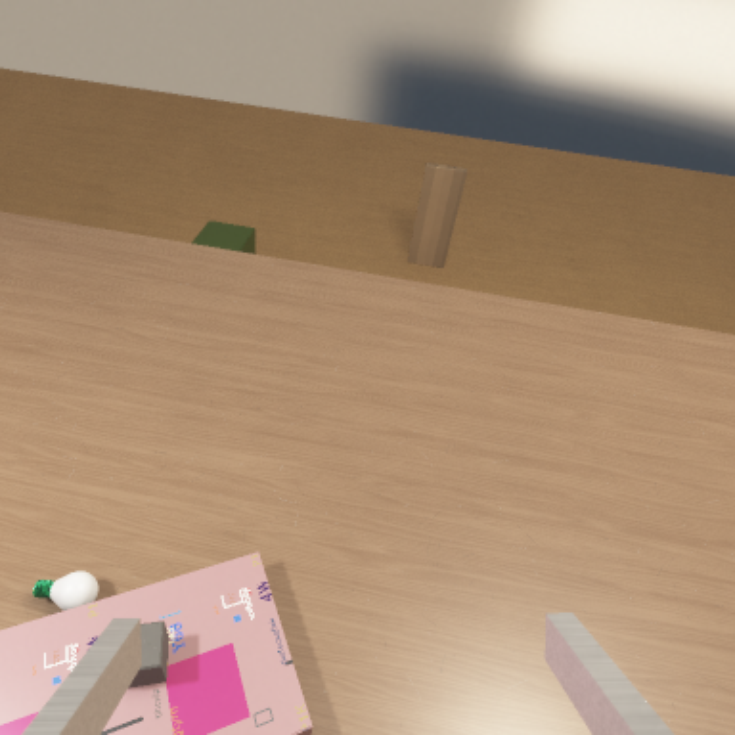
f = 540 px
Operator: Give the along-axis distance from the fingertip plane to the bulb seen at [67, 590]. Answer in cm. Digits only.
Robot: 29.9
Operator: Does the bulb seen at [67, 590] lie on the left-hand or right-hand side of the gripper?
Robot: left
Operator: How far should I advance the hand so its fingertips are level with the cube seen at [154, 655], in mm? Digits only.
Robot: 243
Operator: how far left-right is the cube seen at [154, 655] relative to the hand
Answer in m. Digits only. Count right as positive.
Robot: -0.127
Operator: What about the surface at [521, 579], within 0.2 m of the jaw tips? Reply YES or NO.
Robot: NO
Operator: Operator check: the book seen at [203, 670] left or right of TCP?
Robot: left
